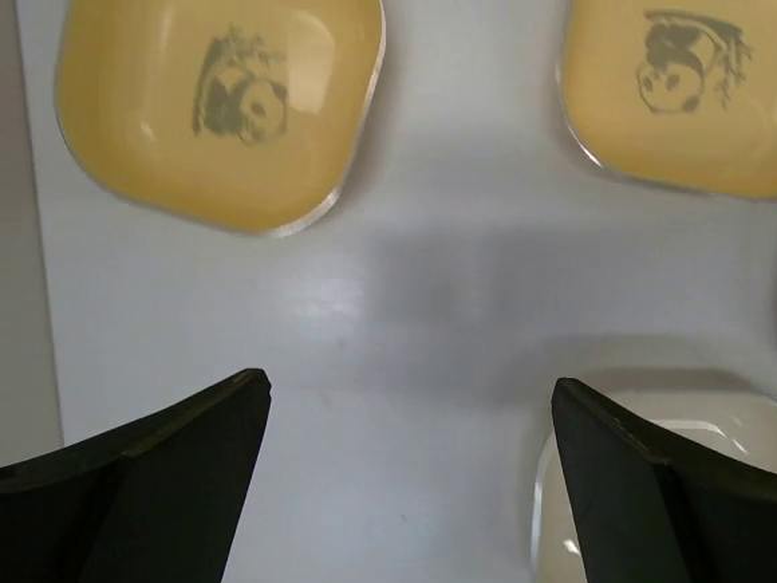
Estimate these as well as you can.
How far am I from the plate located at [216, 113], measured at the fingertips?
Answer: Something like 207mm.
